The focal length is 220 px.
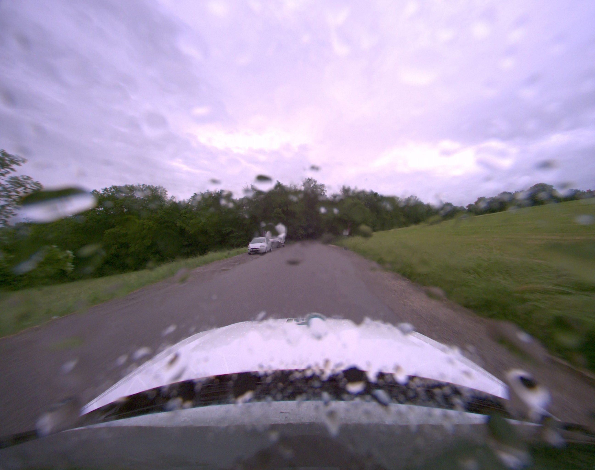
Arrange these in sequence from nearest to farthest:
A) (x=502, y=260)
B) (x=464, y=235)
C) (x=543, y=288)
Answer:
(x=543, y=288) < (x=502, y=260) < (x=464, y=235)

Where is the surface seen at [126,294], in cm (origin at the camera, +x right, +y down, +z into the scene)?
(-502, 173, 640)

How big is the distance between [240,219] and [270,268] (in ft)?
136

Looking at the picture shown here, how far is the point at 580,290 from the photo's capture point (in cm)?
344

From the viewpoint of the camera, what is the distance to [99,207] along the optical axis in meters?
60.8

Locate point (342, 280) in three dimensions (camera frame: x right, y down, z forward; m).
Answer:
(1.29, 1.47, 7.10)

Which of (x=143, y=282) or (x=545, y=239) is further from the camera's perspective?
(x=545, y=239)

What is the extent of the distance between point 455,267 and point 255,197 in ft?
155

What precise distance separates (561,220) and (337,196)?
130 feet

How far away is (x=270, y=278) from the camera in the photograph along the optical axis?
7.51 metres

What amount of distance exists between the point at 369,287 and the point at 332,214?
3359 cm

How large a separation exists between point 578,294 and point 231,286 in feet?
23.1

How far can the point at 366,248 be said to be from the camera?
58.3 ft

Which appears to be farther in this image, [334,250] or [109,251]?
[109,251]

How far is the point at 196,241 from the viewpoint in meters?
50.6

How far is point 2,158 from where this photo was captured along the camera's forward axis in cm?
738

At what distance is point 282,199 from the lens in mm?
45970

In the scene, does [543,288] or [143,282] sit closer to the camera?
[543,288]

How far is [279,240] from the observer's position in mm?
29341

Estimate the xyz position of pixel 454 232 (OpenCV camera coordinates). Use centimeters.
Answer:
(1282, -7, 1862)

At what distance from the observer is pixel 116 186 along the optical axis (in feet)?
210

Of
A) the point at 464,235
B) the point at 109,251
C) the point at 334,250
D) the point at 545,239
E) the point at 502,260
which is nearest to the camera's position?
the point at 502,260

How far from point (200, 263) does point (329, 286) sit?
33.2ft
